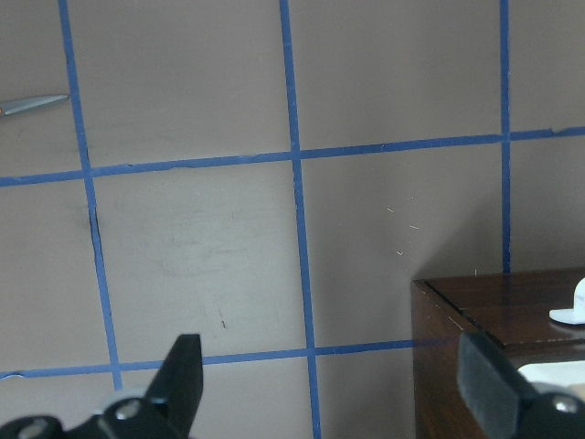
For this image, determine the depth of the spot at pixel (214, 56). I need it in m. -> Seen from the camera, the spot at pixel (214, 56) lies at a depth of 0.480 metres.
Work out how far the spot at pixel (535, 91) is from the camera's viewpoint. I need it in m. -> The spot at pixel (535, 91) has a depth from the camera of 0.478 metres.
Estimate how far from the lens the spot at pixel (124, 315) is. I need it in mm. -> The spot at pixel (124, 315) lies at roughly 505 millimetres from the camera.
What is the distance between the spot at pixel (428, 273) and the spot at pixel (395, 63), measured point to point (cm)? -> A straight line from the spot at pixel (428, 273) to the spot at pixel (395, 63) would be 24.4 centimetres long.
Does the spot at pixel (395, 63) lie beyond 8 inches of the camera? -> Yes.
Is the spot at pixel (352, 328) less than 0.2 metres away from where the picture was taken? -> No.
